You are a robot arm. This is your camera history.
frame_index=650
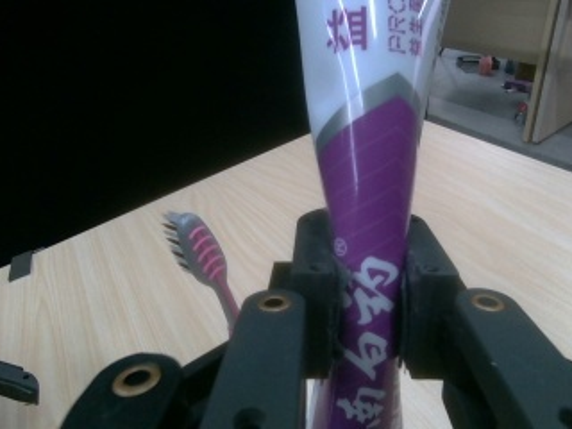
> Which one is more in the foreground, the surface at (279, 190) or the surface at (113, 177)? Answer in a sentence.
The surface at (279, 190) is closest.
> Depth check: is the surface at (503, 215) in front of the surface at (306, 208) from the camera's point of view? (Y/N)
Y
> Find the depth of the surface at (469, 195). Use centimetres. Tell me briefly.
40.7 cm or so.
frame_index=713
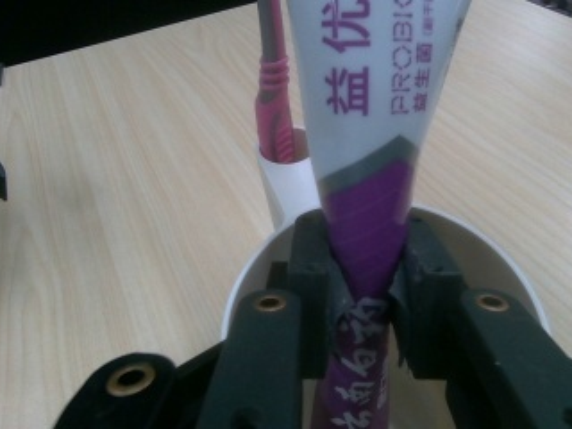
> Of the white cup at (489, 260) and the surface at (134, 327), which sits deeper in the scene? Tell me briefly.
Looks like the surface at (134, 327).
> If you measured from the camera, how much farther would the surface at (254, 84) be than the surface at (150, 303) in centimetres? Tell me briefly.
13.1 cm, approximately.
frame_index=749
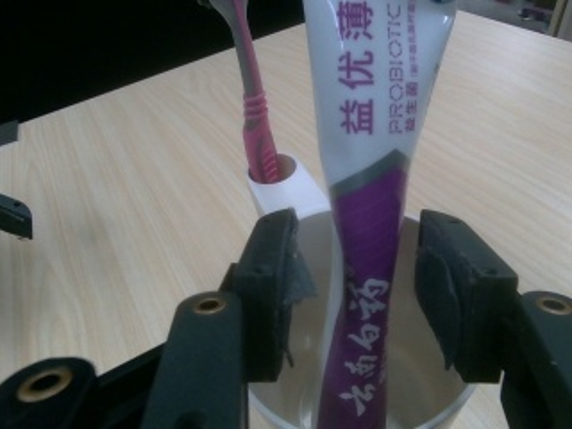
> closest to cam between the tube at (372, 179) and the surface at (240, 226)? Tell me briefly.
Going with the tube at (372, 179).
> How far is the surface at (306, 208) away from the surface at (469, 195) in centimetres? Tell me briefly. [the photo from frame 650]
approx 18.0 cm
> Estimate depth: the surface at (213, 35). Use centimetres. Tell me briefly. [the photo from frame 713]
Roughly 41.3 cm.
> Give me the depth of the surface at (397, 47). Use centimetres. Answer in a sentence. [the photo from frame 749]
It's 6.9 cm away.
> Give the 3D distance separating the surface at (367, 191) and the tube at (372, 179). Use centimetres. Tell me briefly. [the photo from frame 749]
0.3 cm or so.
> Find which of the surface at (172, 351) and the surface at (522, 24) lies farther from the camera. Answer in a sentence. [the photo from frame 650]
The surface at (522, 24) is more distant.
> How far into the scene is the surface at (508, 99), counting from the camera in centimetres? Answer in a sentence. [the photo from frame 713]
The surface at (508, 99) sits about 30.1 cm away.
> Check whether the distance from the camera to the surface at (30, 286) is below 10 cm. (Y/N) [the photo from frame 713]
N
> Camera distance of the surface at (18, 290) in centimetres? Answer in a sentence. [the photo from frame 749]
I'd say 27.0 cm.
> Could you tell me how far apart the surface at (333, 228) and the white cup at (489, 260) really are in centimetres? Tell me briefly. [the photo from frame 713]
About 3.9 cm.
